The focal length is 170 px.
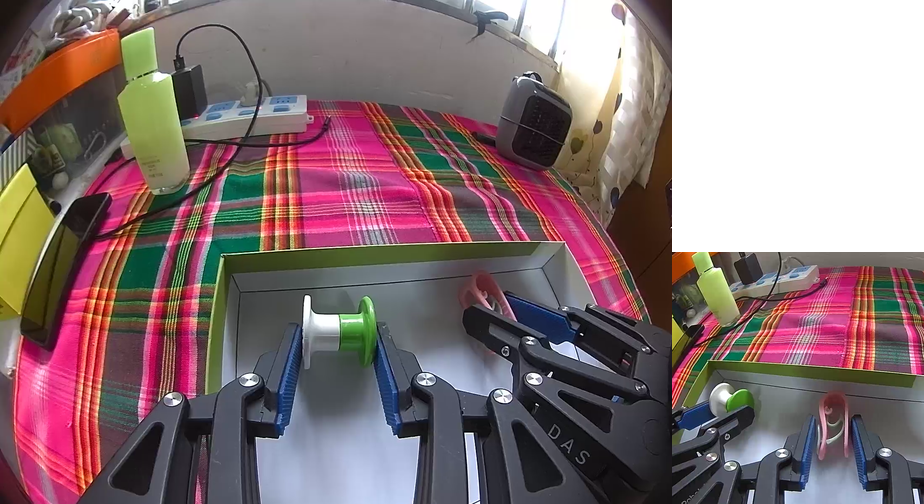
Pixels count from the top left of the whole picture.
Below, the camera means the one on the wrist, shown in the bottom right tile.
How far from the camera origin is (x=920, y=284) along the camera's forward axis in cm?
21.9

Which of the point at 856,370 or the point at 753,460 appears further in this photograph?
the point at 753,460

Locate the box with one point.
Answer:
(805, 370)

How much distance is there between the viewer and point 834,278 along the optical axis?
0.969 feet

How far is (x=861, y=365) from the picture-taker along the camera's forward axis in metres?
0.156

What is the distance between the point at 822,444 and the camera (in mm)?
107

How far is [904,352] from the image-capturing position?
0.147 m

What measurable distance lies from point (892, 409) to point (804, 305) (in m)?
0.202

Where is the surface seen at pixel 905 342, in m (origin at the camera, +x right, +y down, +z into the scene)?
(0.111, -0.038, 0.153)

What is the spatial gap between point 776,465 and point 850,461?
6.3 cm

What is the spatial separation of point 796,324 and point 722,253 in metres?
0.487

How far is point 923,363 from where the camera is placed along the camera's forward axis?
0.134m

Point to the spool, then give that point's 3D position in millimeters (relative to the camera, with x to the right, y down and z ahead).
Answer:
[732, 398], at (-58, 17, 142)

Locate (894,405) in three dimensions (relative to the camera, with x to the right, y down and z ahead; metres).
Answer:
(0.076, 0.023, 0.119)

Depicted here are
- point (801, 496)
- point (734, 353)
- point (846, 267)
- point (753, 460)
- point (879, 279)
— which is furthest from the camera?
point (846, 267)

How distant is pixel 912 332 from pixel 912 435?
0.118m

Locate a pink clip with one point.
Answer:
(832, 402)

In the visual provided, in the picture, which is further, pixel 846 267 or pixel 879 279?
pixel 846 267

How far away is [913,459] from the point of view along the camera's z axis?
9.2 cm

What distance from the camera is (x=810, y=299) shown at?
0.258 metres
